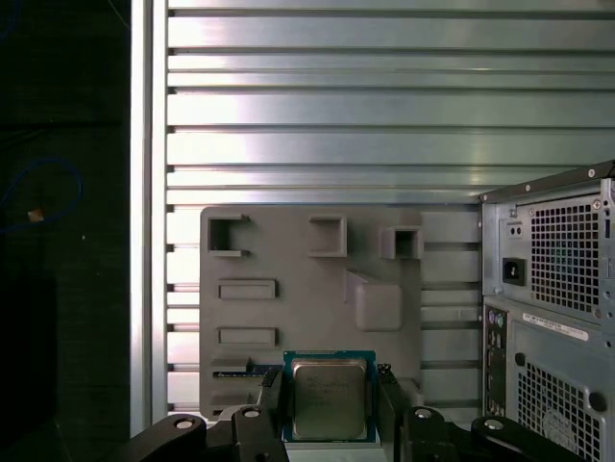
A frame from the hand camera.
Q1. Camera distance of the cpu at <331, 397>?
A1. Around 15 cm.

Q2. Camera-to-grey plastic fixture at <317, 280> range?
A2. 37 cm from the camera.

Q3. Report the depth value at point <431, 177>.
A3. The camera is 39 cm from point <431, 177>.

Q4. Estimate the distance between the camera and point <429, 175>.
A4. Maybe 39 cm.

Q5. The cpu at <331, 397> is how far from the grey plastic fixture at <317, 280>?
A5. Best guess: 23 cm.

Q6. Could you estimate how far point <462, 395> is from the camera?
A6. 38 cm, roughly.

